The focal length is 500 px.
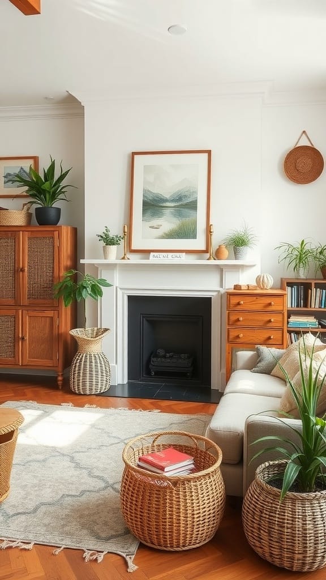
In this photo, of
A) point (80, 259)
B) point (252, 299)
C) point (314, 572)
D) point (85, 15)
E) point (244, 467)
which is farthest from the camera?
point (80, 259)

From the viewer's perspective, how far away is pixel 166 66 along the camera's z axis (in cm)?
412

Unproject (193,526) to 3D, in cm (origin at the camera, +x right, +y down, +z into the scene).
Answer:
(12, 97, 207)

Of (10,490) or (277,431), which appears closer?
(277,431)

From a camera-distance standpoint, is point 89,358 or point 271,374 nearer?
point 271,374

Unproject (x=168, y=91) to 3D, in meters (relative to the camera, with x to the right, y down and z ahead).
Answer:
(0.05, -1.84, 4.67)

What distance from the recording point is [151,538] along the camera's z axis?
2.10 m

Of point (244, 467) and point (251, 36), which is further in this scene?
point (251, 36)

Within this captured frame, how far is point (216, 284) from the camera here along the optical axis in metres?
4.71

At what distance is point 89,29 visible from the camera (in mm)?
3455

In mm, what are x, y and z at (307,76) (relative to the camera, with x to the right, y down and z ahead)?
(1233, -1828, 4316)

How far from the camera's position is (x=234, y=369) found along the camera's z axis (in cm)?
450

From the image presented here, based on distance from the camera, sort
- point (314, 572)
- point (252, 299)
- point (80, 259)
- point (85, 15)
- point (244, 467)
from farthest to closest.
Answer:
1. point (80, 259)
2. point (252, 299)
3. point (85, 15)
4. point (244, 467)
5. point (314, 572)

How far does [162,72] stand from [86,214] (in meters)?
1.49

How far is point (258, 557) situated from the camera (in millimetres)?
2078

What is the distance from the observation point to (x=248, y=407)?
286cm

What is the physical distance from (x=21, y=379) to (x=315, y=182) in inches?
138

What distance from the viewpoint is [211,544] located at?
7.14ft

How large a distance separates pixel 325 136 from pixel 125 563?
160 inches

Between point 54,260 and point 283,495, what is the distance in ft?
11.3

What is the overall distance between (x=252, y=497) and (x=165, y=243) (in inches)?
119

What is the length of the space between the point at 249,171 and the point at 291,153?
0.47 metres

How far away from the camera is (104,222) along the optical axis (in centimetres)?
491
